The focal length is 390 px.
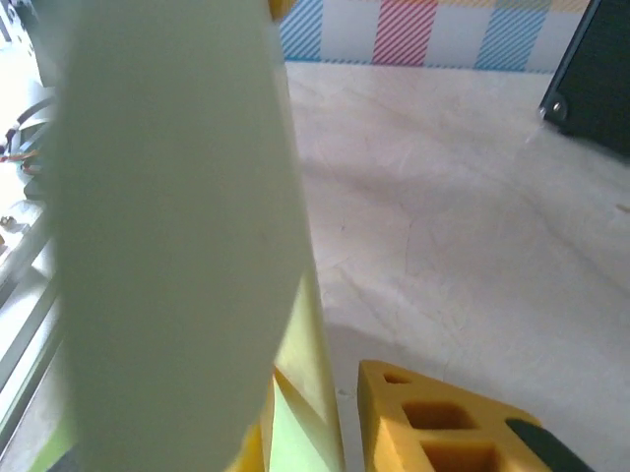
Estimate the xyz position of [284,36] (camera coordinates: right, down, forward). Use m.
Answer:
(-0.040, -0.319, 0.611)

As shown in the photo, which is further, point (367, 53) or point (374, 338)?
point (367, 53)

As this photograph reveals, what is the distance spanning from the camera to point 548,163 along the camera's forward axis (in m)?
0.399

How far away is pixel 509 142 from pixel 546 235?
158 mm

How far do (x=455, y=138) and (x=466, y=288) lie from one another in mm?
223

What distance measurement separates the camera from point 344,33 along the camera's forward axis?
2.000ft

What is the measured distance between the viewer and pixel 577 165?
1.314ft

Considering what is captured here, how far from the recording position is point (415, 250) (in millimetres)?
296

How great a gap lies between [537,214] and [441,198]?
0.273 feet

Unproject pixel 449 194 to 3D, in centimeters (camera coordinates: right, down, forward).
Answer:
(12.6, -3.9, 35.1)

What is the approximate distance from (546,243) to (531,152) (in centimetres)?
15.2

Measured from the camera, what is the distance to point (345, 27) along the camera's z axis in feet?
1.977

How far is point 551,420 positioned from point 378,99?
15.89 inches

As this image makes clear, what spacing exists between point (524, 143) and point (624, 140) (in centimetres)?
9.0

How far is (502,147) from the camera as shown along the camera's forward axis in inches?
16.52

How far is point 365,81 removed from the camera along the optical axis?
21.26 inches

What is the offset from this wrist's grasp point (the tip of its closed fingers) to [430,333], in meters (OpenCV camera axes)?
(0.074, 0.025, 0.149)

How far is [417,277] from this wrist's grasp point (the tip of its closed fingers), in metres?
0.197

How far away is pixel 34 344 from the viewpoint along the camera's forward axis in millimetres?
224

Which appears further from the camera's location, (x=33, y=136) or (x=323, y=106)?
(x=323, y=106)

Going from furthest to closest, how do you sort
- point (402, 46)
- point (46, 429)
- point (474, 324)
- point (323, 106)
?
point (402, 46)
point (323, 106)
point (474, 324)
point (46, 429)

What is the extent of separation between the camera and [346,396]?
209 millimetres

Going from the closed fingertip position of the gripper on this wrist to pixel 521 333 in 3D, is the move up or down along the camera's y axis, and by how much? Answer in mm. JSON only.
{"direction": "down", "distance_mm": 26}

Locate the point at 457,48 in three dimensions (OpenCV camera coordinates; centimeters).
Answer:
(24.0, -30.9, 62.8)

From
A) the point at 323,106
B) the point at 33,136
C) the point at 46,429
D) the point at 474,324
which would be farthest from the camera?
the point at 323,106

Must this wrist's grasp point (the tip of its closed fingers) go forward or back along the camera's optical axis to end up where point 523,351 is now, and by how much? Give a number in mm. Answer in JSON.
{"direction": "forward", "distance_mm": 142}

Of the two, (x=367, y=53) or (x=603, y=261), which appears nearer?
(x=603, y=261)
